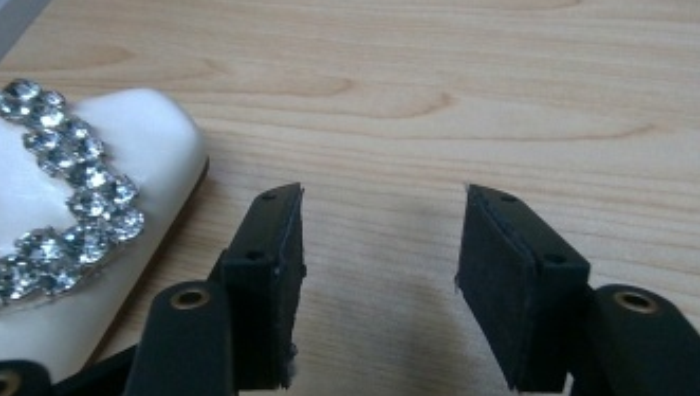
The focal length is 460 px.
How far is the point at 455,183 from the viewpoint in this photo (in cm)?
13.9

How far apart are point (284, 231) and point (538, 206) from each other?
0.086 meters

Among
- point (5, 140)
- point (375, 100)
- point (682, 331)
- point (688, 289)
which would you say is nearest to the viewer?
point (682, 331)

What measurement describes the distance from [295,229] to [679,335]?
0.061 m

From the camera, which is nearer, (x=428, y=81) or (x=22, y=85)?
(x=22, y=85)

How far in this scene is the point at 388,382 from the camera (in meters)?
0.110

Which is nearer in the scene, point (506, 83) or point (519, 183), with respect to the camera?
point (519, 183)

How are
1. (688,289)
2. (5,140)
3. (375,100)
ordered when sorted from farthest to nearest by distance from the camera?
(375,100)
(688,289)
(5,140)

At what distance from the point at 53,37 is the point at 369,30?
0.397 ft

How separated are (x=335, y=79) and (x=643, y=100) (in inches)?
4.10

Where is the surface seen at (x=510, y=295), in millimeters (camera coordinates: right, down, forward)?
(27, 16, 77)

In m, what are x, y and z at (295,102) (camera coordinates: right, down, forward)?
(-0.019, -0.032, 0.156)

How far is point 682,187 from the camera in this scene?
13.8cm

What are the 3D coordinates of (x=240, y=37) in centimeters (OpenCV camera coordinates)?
(-4.2, -6.1, 17.3)

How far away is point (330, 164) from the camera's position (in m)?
0.142

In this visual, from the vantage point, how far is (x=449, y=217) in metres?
0.133

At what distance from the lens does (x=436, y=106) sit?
15.5 centimetres

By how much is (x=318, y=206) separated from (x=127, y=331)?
2.33 inches

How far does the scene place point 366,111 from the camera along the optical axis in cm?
15.4

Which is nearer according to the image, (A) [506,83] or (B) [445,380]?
(B) [445,380]

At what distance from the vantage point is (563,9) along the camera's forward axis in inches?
7.10

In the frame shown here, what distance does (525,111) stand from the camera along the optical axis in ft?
0.504

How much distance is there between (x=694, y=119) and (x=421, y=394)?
127 mm
